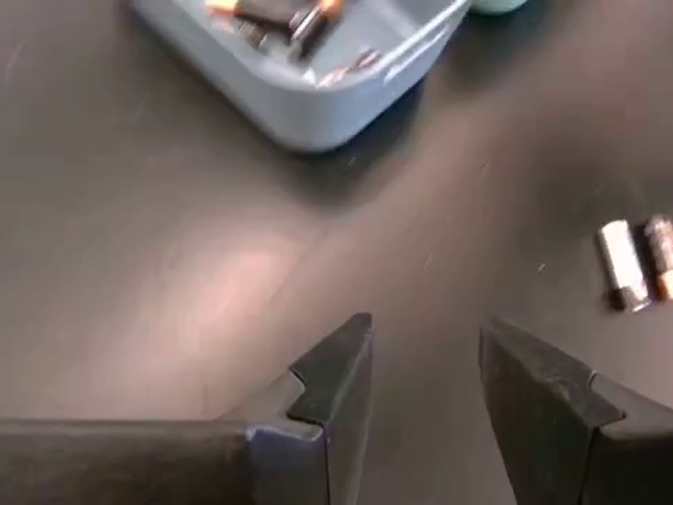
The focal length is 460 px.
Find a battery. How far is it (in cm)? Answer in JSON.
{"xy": [617, 240], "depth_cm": 26.6}
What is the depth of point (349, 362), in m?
0.077
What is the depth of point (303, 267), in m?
0.237
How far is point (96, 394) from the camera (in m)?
0.204
